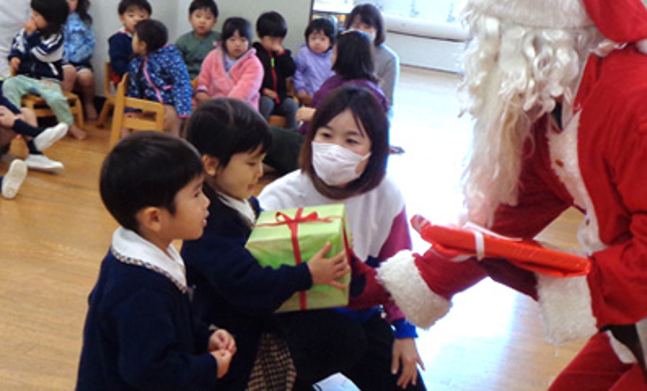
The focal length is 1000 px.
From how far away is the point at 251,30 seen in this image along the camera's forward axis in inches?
264

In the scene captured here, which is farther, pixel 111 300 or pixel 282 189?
pixel 282 189

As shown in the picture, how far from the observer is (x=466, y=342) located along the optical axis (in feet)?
11.8

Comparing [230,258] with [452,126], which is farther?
[452,126]

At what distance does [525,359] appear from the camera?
137 inches

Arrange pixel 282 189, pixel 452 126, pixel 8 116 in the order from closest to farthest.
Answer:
1. pixel 282 189
2. pixel 8 116
3. pixel 452 126

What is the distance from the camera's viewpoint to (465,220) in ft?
6.33

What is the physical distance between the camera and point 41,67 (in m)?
6.14

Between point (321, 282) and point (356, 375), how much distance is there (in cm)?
91

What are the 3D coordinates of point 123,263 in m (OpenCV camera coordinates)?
(-0.35, 0.12, 1.72)

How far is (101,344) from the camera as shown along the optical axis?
5.63 feet

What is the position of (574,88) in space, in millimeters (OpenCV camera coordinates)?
(417, -177, 1694)

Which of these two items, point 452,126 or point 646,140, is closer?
point 646,140

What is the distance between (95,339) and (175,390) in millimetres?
175

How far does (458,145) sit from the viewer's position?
7154 mm

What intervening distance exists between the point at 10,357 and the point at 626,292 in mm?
2017

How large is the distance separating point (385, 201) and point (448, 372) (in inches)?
34.4

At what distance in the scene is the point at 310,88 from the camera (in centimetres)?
677

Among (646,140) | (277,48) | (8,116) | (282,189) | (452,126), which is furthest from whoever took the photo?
(452,126)

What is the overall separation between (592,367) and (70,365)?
1.64 m

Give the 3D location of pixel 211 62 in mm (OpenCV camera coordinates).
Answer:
(-706, -829, 6268)

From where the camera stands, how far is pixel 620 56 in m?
1.65

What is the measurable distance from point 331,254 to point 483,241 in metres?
0.45
